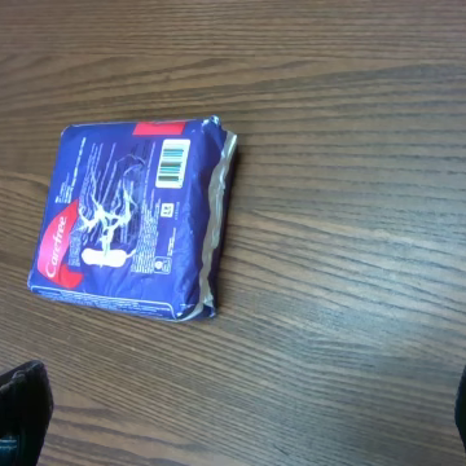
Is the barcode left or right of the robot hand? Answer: Left.
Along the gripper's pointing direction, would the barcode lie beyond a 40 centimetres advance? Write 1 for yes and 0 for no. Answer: 0
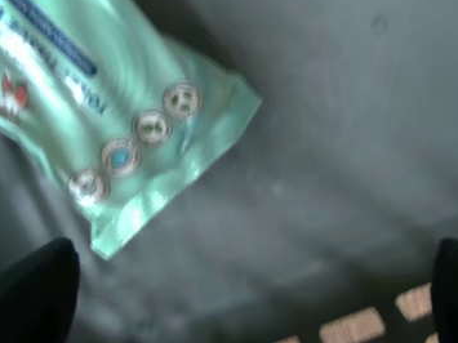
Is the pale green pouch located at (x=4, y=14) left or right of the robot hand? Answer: Left.
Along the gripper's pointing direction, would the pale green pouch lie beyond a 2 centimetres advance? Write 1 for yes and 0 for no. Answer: 1
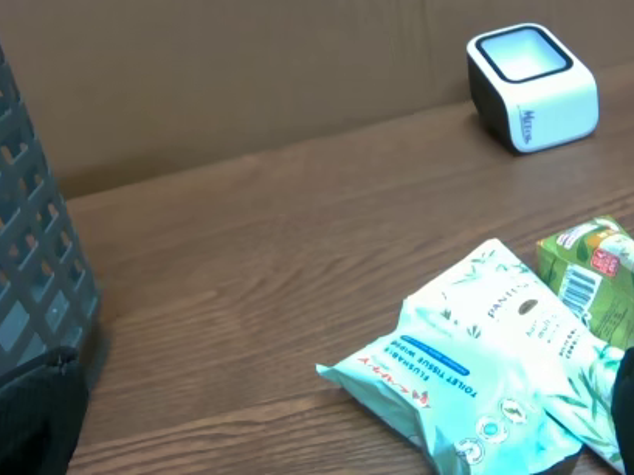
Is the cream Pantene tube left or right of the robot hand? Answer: Right.
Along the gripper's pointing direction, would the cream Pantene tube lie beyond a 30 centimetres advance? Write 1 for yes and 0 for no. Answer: 0
